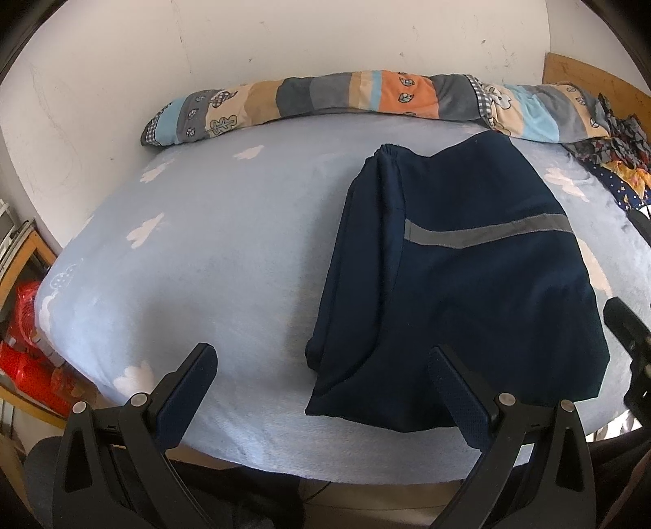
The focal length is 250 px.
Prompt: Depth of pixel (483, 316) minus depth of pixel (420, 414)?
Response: I'd say 1.2 inches.

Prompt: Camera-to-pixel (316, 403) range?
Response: Roughly 5.5 inches.

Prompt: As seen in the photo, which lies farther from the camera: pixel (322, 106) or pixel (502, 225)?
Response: Farther: pixel (322, 106)

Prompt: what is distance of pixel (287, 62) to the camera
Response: Estimated at 35.1 inches.

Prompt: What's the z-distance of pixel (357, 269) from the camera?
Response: Its depth is about 7.7 inches.

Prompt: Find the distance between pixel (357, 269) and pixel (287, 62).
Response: Estimated: 49.4 inches.

